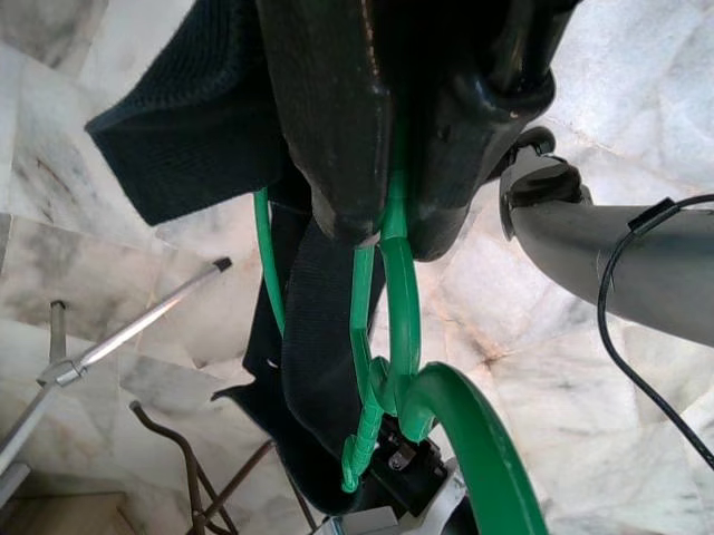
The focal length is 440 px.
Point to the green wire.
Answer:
(402, 279)

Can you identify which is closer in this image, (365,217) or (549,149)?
(365,217)

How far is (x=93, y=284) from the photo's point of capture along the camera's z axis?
1044 mm

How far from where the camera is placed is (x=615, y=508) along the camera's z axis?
131.9 centimetres

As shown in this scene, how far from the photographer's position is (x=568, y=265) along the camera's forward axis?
36.9 centimetres

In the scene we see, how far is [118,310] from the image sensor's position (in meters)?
1.073

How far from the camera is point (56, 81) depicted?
84.5 centimetres

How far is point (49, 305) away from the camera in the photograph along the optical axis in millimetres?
1081

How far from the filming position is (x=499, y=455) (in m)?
0.061

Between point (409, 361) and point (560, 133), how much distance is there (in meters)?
0.864

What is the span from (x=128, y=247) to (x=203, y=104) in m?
1.027

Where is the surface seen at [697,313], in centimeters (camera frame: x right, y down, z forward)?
(20.0, 2.0, 25.8)

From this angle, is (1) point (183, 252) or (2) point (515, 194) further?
(1) point (183, 252)

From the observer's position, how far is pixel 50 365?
2.688 ft

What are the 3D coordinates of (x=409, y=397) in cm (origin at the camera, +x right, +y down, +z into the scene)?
(0.9, 2.1, 8.1)

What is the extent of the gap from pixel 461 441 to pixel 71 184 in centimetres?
109.5

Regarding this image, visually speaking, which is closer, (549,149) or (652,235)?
(652,235)

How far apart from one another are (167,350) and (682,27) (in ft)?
4.079
